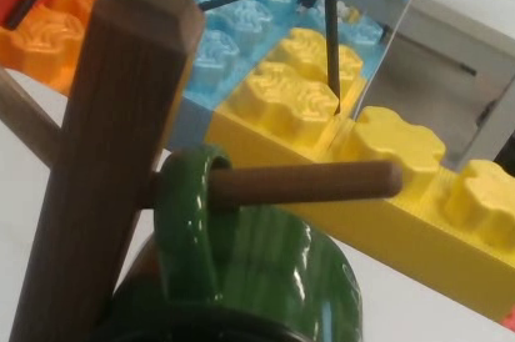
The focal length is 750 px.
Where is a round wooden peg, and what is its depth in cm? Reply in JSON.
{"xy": [314, 180], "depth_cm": 15.6}
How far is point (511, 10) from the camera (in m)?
1.287
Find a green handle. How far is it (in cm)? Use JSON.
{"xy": [186, 226], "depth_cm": 15.5}
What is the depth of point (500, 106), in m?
1.274
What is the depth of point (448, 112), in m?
2.320
